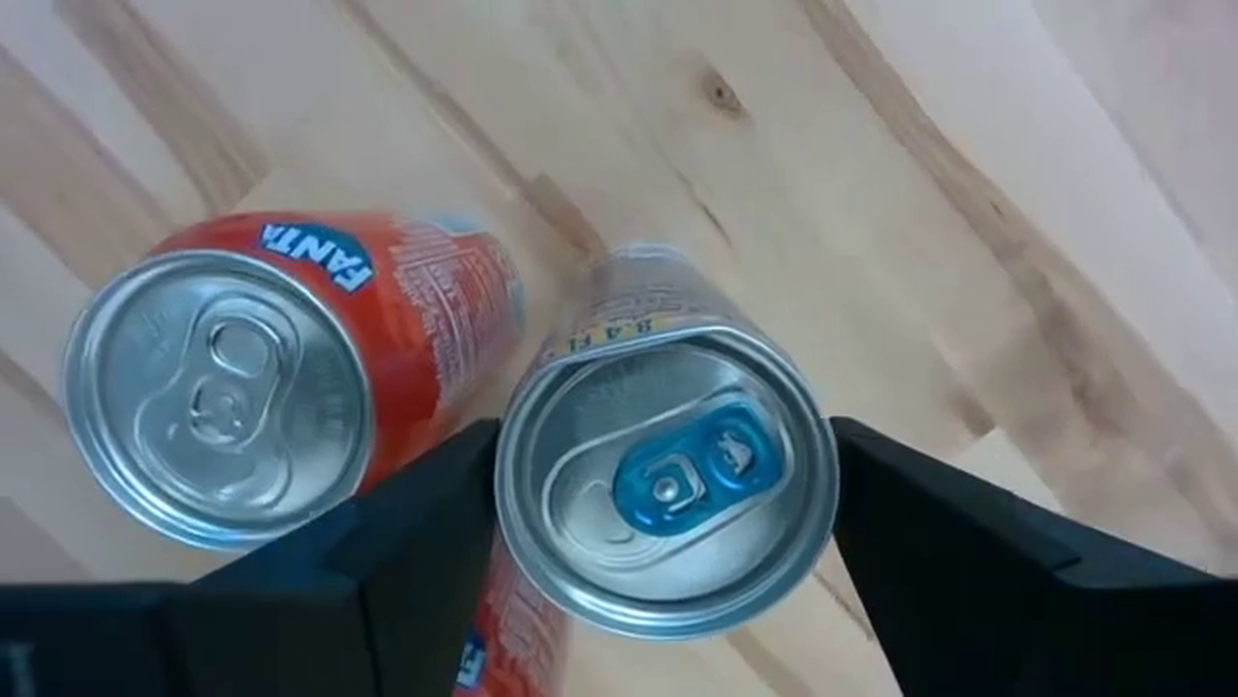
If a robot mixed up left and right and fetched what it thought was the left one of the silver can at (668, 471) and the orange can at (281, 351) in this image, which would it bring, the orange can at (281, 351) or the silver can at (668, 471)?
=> the silver can
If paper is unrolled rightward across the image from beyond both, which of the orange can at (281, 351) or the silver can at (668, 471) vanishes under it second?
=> the silver can
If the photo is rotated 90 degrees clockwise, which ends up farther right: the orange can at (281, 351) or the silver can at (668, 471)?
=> the orange can
